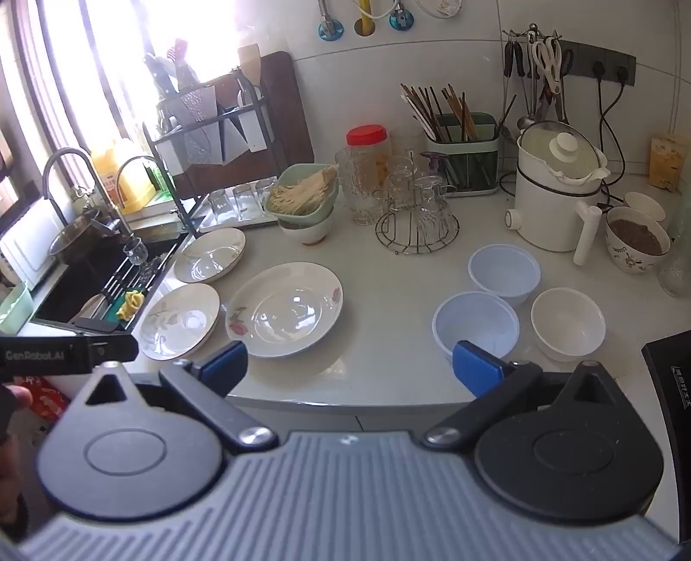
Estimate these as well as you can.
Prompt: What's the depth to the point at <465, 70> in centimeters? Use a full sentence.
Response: In this image, the depth of the point at <465, 70> is roughly 59.0 cm.

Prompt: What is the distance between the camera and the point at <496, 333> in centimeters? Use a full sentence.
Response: From the lens, the point at <496, 333> is about 40.5 cm away.

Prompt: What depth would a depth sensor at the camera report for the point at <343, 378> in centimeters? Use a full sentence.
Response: The point at <343, 378> is at a depth of 41.9 cm.

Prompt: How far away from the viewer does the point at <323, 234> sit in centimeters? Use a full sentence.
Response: The point at <323, 234> sits 63.0 cm from the camera.

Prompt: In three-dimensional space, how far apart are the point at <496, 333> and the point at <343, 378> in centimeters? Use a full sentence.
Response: The estimated distance from the point at <343, 378> to the point at <496, 333> is 22.1 cm.

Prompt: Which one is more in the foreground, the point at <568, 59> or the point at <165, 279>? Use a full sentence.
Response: Comparing the point at <568, 59> and the point at <165, 279>, the smaller distance from the camera belongs to the point at <568, 59>.

